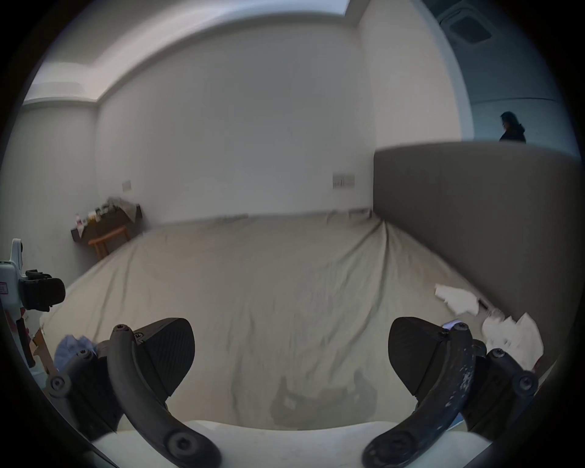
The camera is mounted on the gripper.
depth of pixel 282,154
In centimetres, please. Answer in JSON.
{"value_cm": 119.9}

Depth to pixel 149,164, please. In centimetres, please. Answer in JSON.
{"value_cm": 120.5}

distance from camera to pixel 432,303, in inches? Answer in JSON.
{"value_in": 14.0}

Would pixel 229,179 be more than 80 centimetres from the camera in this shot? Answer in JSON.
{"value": true}

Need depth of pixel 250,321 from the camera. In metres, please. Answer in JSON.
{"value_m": 0.390}

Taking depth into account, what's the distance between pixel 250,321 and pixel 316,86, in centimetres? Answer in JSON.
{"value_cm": 149.5}

